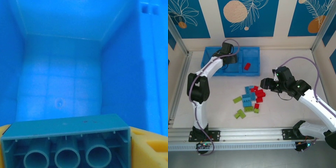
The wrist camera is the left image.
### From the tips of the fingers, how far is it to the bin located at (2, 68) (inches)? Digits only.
3.9

